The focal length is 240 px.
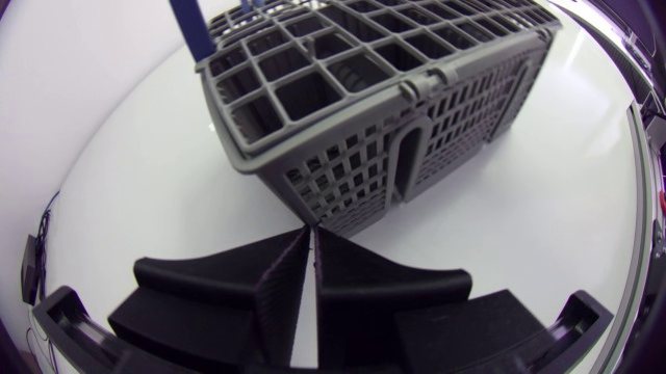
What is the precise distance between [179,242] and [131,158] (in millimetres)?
192

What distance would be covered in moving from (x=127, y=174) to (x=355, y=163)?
1.088 ft

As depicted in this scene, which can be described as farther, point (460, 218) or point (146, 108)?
point (146, 108)

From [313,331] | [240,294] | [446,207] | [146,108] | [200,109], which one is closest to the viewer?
[240,294]

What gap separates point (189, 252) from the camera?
0.575 feet

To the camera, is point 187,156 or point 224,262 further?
point 187,156

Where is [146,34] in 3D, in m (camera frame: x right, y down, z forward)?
(-0.408, -0.310, 0.361)

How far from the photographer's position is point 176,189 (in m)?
0.215

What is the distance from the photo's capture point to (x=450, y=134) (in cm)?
11.6

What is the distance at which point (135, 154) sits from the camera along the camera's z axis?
0.267 m

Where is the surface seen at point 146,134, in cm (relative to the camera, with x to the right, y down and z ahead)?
(-27.0, -5.3, 28.4)

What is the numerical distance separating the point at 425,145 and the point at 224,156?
0.617 ft

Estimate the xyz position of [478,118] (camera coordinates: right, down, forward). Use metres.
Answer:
(0.096, -0.031, 0.121)

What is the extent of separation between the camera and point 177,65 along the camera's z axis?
0.378 meters

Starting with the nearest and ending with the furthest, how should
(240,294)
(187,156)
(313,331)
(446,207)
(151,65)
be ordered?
1. (240,294)
2. (313,331)
3. (446,207)
4. (187,156)
5. (151,65)

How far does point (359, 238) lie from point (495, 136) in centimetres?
14.8

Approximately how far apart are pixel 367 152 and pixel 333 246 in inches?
1.52

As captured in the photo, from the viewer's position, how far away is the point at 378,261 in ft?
0.203

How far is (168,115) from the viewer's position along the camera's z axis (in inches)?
11.39

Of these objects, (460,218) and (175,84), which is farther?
(175,84)

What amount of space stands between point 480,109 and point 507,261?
11.1 cm

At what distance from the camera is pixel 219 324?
34 millimetres

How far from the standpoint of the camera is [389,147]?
93 mm
